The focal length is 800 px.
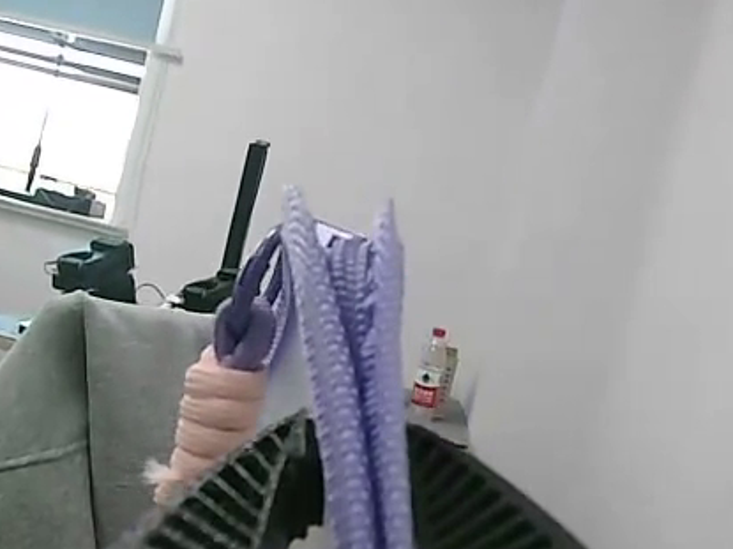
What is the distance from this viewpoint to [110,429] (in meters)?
0.563

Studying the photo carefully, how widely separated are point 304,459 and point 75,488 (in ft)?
1.596

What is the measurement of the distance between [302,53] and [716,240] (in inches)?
46.36

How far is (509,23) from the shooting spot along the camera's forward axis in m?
1.891

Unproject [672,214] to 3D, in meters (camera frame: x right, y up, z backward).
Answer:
(0.504, 0.099, -1.298)

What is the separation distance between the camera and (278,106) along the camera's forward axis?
196.8cm

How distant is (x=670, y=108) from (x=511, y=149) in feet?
1.526

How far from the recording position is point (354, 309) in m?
0.132

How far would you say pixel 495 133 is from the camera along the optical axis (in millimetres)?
1883

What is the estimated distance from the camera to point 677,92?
1448 mm

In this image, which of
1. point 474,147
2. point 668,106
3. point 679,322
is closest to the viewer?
point 679,322

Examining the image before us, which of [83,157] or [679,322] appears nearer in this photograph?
[679,322]

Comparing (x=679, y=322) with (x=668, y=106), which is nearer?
(x=679, y=322)

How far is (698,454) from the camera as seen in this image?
102.0cm

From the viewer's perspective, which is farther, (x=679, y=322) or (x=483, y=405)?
(x=483, y=405)

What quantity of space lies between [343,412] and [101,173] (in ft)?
7.151

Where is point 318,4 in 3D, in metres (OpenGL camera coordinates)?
(-0.115, 0.659, -1.965)

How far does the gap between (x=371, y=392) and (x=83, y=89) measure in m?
2.243

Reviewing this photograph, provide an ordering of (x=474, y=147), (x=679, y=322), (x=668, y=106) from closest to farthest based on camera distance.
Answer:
(x=679, y=322) < (x=668, y=106) < (x=474, y=147)

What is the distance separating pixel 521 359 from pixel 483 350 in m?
0.106

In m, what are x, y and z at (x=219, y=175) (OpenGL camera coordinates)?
(-0.359, 0.243, -1.979)

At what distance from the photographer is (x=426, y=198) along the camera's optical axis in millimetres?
1904

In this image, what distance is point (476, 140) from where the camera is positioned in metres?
1.884
